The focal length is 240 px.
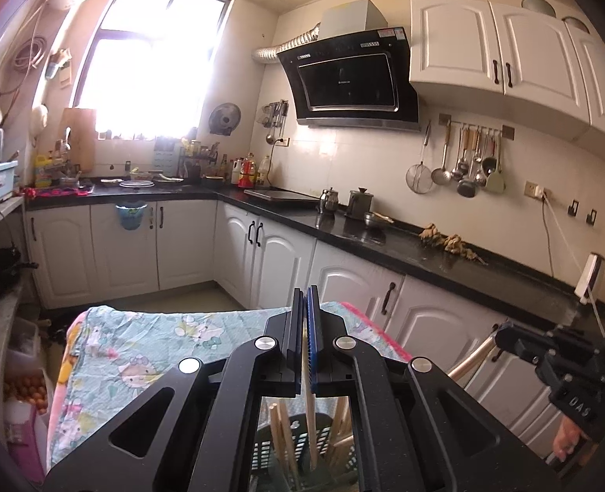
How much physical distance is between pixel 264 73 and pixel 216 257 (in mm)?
1785

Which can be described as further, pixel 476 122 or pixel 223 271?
pixel 223 271

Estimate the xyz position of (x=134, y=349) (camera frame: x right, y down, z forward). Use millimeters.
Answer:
(-353, 222, 384)

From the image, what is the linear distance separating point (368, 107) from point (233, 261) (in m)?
1.234

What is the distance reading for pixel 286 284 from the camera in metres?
1.152

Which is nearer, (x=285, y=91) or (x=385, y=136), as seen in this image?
(x=385, y=136)

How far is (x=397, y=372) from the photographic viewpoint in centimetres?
7.3

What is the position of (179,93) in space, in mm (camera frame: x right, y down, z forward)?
(-1002, -1236, 1490)

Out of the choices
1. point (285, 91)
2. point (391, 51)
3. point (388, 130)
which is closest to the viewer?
point (391, 51)

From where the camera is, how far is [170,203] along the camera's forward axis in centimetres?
124.5

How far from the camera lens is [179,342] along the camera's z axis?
450 millimetres

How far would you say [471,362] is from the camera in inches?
5.12

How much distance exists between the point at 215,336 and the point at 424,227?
44.74 inches

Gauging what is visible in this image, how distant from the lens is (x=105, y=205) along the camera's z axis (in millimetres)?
944

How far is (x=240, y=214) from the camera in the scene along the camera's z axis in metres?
1.335

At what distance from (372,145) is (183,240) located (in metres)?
1.305

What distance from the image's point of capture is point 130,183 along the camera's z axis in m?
1.176

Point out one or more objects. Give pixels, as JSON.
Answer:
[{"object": "dark slotted utensil holder", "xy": [286, 456]}, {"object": "black counter", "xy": [380, 241]}]
